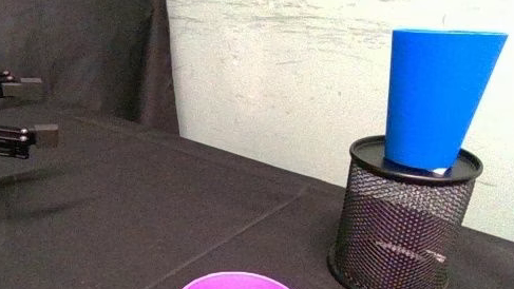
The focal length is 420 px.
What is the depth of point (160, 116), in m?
0.995
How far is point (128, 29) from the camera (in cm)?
88.5
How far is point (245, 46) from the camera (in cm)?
84.1
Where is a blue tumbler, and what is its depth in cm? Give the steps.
Position in the image: (441, 69)
Edge pixels: (440, 169), (450, 31)
Apparent size = sqrt((450 - 440)**2 + (169 - 31)**2) = 138 px
Real size ~ 8.4 cm
Distance from the camera = focal length * real size / apparent size = 420 * 8.4 / 138 = 25.6 cm
